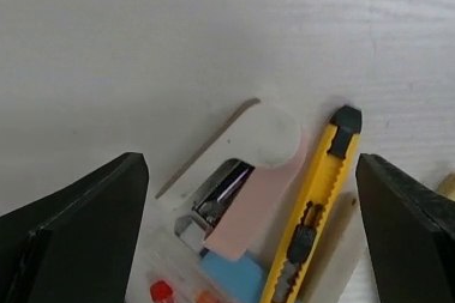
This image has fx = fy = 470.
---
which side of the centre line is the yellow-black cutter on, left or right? right
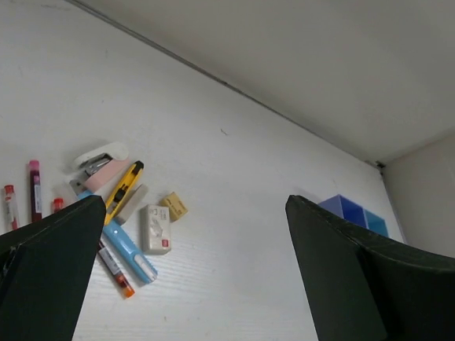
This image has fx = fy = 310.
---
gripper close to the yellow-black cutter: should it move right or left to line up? left
